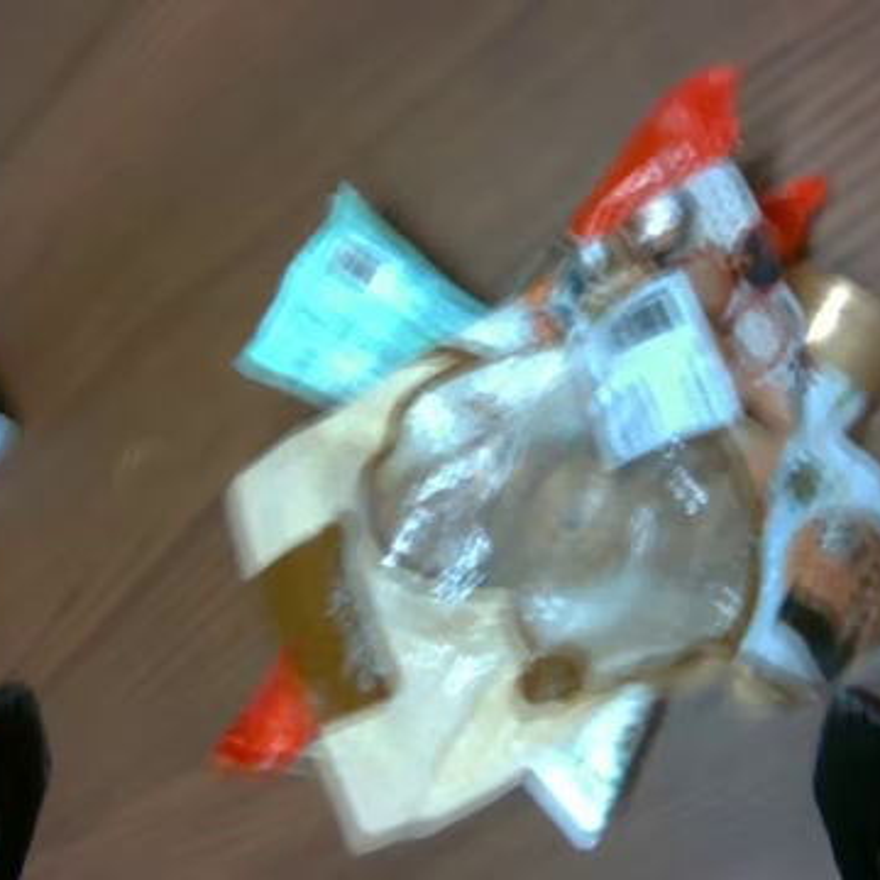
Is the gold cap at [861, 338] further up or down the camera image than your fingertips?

up

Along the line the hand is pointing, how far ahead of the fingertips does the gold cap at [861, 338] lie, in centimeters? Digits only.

18.2

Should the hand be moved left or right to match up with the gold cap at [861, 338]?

right

